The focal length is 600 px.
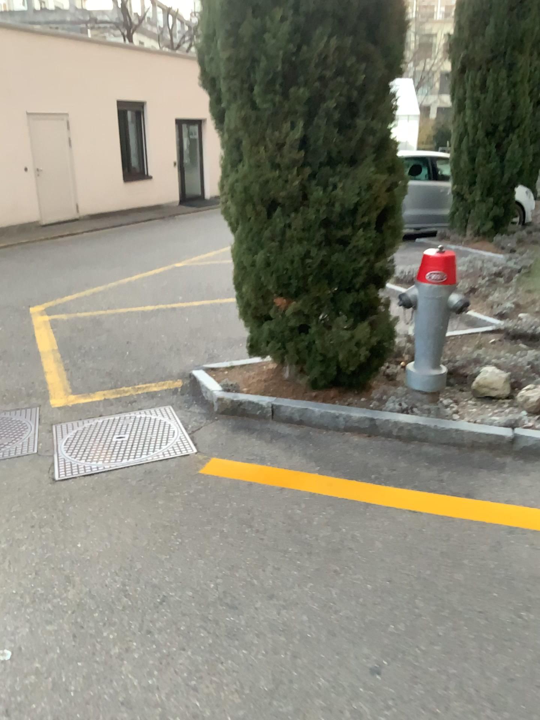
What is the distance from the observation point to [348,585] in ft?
6.78

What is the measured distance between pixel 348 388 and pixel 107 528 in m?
1.66

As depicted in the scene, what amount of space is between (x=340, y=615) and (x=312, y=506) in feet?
2.05

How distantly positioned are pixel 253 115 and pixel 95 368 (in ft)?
7.37

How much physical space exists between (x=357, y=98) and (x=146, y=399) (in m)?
2.09

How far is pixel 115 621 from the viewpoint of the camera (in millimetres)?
1953

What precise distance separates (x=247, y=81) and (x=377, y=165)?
0.77 meters

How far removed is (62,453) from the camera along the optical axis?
3.03 meters

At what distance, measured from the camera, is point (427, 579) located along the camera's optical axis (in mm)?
2074

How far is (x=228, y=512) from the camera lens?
2514 mm

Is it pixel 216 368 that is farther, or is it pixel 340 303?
pixel 216 368

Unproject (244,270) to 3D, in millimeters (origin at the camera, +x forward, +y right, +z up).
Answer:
(3402, -137, 465)

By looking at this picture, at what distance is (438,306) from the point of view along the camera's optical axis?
3.20 meters

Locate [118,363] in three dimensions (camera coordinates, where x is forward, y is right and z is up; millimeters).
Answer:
(4457, -1118, -80)

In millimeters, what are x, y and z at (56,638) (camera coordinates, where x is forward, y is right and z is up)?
(1896, -671, -903)

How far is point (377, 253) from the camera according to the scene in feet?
10.6

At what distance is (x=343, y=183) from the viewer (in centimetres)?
299

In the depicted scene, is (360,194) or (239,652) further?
(360,194)

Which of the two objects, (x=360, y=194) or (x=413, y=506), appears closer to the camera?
(x=413, y=506)

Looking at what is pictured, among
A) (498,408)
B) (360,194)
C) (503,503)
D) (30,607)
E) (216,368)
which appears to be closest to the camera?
(30,607)

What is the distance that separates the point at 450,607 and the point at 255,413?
1.64 metres

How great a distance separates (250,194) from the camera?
3.10 meters

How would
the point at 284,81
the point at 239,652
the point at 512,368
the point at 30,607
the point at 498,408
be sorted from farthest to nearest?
1. the point at 512,368
2. the point at 498,408
3. the point at 284,81
4. the point at 30,607
5. the point at 239,652
